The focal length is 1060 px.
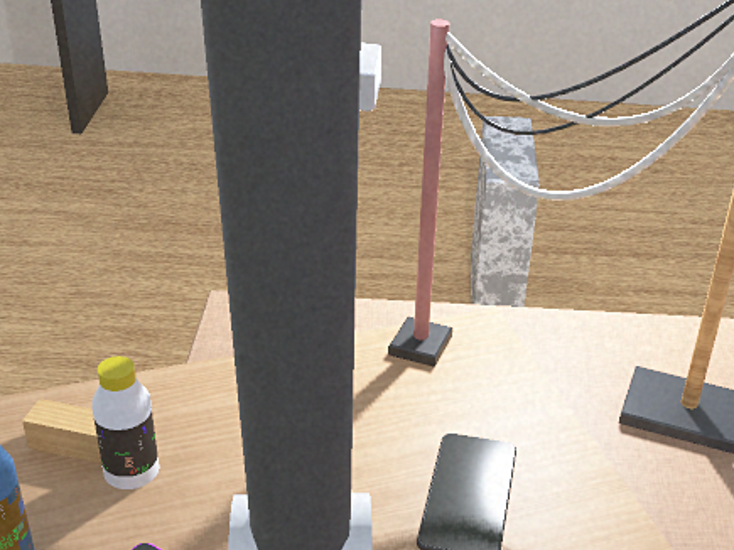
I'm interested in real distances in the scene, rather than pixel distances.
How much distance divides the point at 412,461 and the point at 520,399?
5.53 inches

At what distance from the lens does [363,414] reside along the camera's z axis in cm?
100.8

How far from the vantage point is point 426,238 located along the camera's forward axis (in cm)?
101.5

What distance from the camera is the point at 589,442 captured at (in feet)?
3.216

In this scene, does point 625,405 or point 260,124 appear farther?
point 625,405

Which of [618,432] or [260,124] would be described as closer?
[260,124]

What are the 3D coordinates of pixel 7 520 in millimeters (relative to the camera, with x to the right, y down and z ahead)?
(-272, 186, 798)

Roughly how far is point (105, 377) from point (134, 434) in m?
0.059

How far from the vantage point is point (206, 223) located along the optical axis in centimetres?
291.7

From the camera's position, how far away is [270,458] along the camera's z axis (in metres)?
0.562

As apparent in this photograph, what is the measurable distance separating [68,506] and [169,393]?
0.164 metres

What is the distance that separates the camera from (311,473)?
1.867 feet

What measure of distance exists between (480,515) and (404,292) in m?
1.773

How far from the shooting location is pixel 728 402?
1.009 meters

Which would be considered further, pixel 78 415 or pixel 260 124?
pixel 78 415

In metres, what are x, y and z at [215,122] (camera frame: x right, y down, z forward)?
(-0.063, -0.063, 0.440)

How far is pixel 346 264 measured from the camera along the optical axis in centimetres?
48.6
